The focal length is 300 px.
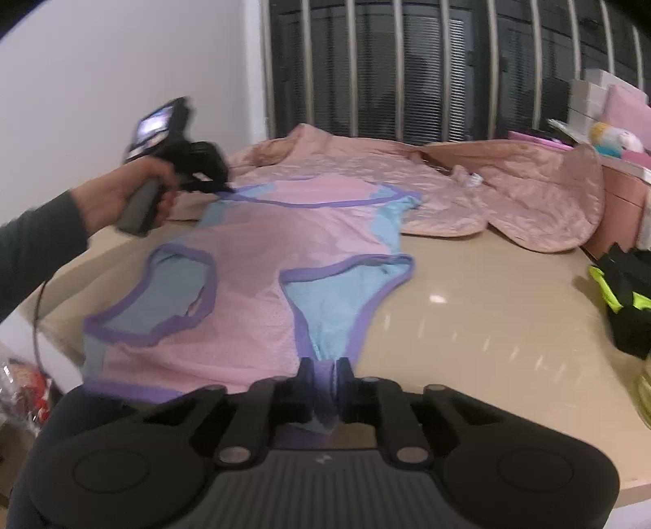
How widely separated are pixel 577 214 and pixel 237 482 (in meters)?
0.483

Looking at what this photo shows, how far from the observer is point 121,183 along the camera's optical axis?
215 mm

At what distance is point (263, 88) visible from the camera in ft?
2.849

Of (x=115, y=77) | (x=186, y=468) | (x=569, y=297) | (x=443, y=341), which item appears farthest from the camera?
(x=115, y=77)

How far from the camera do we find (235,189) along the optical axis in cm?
50.4

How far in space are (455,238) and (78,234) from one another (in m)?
0.392

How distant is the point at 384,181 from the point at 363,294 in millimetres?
372

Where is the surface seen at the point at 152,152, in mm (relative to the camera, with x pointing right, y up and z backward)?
(-178, 145, -248)

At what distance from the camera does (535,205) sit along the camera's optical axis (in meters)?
0.406

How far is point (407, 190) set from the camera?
479 millimetres

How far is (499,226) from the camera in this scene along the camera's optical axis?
1.146 ft

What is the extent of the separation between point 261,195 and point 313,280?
267mm

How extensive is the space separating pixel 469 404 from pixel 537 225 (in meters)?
0.417

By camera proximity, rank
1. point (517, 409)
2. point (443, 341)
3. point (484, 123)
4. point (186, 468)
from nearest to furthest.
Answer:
1. point (186, 468)
2. point (517, 409)
3. point (443, 341)
4. point (484, 123)

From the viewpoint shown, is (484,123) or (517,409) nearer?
(517,409)

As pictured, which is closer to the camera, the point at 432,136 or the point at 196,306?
the point at 196,306

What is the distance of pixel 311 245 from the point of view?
0.979 feet

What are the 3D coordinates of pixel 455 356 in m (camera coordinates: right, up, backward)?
(0.087, -0.042, -0.188)

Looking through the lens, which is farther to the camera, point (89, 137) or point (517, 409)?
point (89, 137)

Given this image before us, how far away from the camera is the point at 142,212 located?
0.756ft

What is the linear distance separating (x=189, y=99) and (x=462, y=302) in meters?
0.845

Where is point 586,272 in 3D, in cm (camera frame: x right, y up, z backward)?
(32.1, 2.7, -27.0)

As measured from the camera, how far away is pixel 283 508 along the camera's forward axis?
0.041 metres
